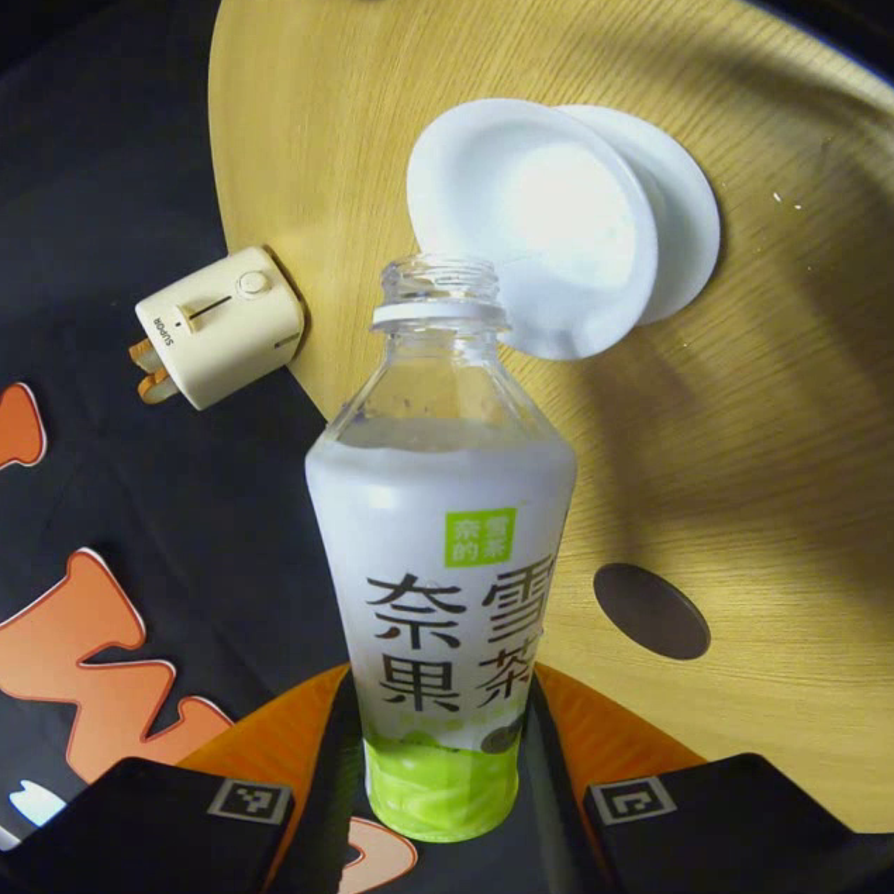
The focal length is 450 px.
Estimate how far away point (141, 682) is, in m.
0.453
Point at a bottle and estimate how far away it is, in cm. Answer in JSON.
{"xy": [439, 462], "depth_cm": 7.5}
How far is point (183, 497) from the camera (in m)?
0.547
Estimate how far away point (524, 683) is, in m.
0.103
